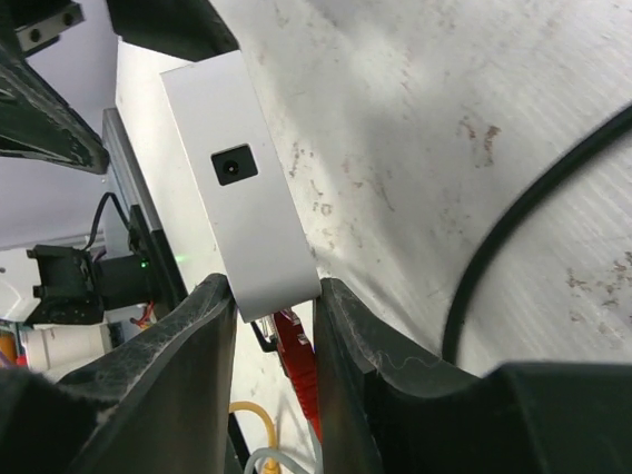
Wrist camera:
From where this photo was taken, how far away is the red plug at <296, 354> (inches)? Just the number.
Answer:
5.5
From where this photo was taken, how far away is the switch at <244, 210> (inches)? Just the number.
Answer:
4.8
From where this photo was taken, how far away is the spot at pixel <618, 151> (inches)? Just the number.
Answer:
5.6
